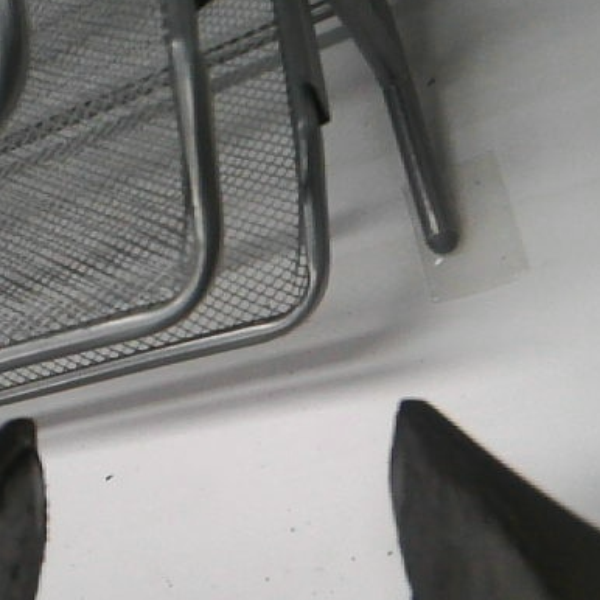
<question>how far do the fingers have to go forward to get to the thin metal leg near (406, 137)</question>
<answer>That'd be 0.151 m.</answer>
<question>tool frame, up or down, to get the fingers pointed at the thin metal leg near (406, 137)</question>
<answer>It's up in the gripper's frame.</answer>
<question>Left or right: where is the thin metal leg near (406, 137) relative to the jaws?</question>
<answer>Right, I think.</answer>
